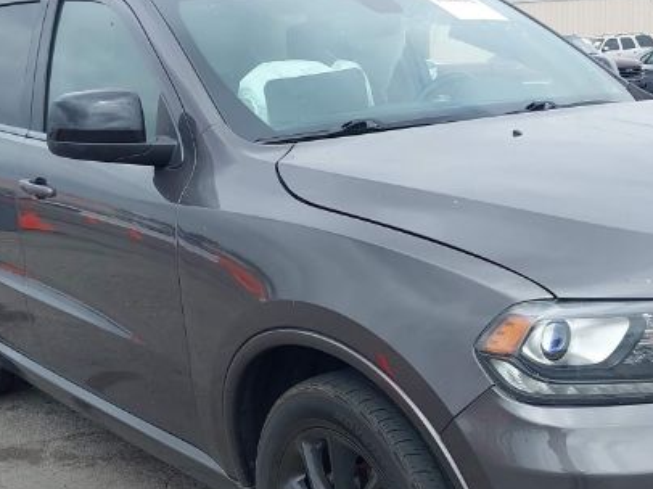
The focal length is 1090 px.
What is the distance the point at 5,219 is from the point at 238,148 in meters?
1.50

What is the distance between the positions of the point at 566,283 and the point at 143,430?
6.02ft

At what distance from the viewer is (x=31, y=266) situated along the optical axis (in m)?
4.01

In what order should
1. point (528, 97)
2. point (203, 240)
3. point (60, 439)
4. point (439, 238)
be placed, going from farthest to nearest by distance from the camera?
point (60, 439), point (528, 97), point (203, 240), point (439, 238)

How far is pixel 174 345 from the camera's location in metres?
3.18

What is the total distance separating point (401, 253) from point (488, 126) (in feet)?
3.07

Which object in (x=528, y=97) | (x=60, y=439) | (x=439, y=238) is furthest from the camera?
(x=60, y=439)

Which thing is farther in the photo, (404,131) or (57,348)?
(57,348)

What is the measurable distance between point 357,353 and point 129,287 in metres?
1.16

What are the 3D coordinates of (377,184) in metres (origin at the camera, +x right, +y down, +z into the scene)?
(0.12, -0.14, 2.63)

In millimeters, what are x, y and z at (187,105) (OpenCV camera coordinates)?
(-389, -388, 3164)

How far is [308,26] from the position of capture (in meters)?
3.52

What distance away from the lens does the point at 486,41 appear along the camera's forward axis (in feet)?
12.8

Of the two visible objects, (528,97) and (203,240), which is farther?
(528,97)

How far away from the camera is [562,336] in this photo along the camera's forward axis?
6.93ft

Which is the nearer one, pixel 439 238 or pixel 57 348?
pixel 439 238

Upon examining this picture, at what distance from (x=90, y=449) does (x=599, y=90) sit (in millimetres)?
2567

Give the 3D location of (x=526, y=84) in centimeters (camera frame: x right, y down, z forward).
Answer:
(68, -54, 369)

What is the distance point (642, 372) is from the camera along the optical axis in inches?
82.8

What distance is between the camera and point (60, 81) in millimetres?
3954

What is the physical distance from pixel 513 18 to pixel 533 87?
2.15ft

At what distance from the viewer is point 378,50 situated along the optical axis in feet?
11.7

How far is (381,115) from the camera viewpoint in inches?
128
